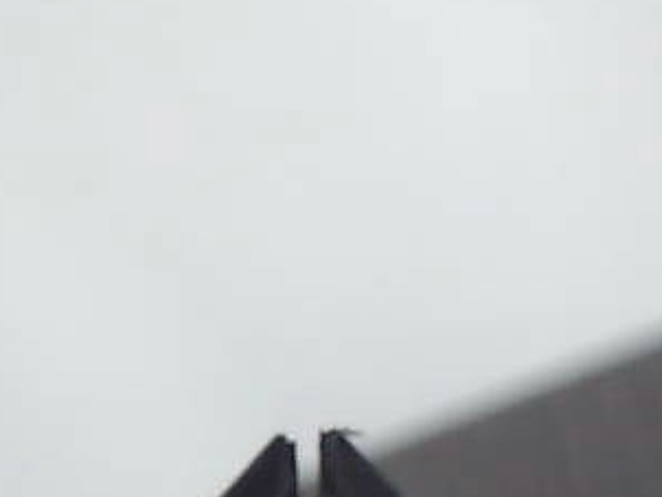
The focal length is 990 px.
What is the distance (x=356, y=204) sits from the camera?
73.4 centimetres

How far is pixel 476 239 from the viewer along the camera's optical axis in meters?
0.737

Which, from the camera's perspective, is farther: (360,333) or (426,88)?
(360,333)

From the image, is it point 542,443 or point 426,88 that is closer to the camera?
point 542,443

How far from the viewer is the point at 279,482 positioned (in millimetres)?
111

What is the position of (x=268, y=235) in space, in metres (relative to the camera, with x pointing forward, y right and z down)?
(0.743, -0.047, -0.010)

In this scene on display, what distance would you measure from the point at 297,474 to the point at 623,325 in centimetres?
66.9

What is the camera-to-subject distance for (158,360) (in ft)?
2.534

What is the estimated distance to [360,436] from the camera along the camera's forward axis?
77.8 cm

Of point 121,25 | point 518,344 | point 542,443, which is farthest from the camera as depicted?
point 518,344

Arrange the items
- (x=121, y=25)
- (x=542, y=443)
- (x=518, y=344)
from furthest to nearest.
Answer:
(x=518, y=344) → (x=121, y=25) → (x=542, y=443)

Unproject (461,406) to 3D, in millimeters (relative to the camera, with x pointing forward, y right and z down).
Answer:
(777, 101, 123)

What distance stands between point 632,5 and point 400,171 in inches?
7.73

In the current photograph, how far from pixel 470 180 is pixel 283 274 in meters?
0.156

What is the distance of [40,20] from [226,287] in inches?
9.38

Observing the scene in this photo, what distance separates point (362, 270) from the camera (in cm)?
74.7

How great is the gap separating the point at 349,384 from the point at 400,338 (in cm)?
5.4

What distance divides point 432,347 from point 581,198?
157mm

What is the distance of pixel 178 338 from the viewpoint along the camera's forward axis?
0.767 m

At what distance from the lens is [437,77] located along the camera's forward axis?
0.707m

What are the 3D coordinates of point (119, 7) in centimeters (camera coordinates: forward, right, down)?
(70.2, -15.1, -17.2)

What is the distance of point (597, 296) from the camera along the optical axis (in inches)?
29.23

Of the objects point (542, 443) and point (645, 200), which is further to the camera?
point (645, 200)
